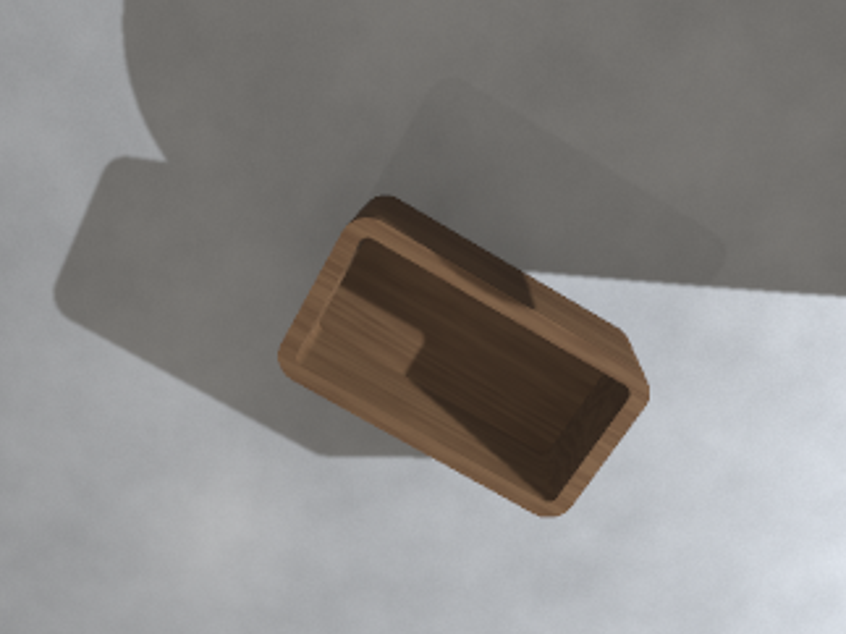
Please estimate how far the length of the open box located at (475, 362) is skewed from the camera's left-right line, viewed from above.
~30 deg.

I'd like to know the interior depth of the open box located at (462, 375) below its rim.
~1.4 inches.

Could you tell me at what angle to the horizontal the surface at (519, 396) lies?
~0 deg.

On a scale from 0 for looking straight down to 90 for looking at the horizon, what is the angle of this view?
~18 deg.

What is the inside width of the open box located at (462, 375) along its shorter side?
~1.8 inches.

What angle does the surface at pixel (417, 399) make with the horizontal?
~89 deg.

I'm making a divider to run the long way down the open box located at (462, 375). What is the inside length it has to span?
~3.6 inches.

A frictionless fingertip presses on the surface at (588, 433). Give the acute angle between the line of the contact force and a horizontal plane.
~1 deg.

